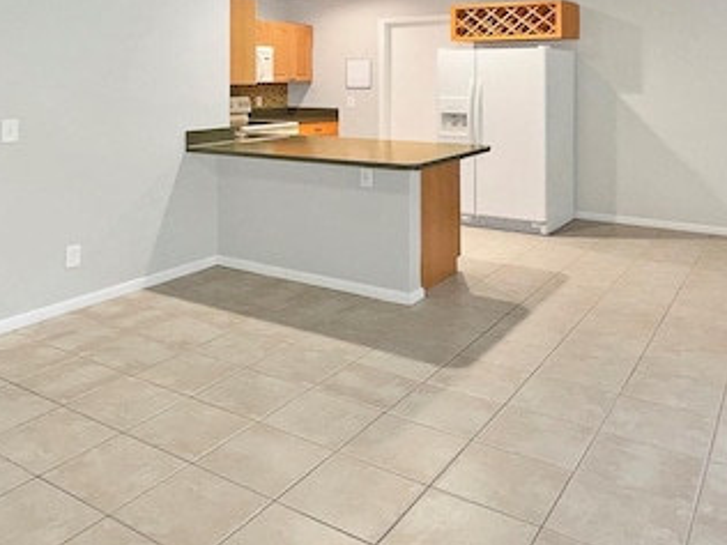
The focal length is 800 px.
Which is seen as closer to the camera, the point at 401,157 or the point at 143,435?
the point at 143,435

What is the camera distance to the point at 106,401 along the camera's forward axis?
341 cm

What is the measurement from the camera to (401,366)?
396cm

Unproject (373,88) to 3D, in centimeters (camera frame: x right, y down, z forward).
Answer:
(8, -202, 920)

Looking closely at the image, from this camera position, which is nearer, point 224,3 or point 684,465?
point 684,465

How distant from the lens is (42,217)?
454cm

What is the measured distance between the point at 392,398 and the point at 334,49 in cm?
663

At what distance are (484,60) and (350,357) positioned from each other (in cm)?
430

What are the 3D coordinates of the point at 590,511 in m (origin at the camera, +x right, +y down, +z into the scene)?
(0.73, 0.78, 2.63)

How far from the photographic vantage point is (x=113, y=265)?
508cm

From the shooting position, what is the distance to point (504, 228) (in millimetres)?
7573

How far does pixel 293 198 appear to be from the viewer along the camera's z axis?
18.2 feet

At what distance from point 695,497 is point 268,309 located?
2.79 m

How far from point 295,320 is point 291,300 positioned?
1.49 feet

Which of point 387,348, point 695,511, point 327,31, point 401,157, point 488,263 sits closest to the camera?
point 695,511

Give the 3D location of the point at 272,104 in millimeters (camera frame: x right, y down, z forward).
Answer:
(-1102, -1969, 9682)

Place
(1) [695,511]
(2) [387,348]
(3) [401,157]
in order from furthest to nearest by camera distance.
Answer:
1. (3) [401,157]
2. (2) [387,348]
3. (1) [695,511]

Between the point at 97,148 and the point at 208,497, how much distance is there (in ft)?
9.60

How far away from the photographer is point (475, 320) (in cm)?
474

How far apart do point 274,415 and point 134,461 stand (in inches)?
26.4

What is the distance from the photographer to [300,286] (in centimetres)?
545

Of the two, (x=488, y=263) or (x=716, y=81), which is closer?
(x=488, y=263)

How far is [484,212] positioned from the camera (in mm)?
7648
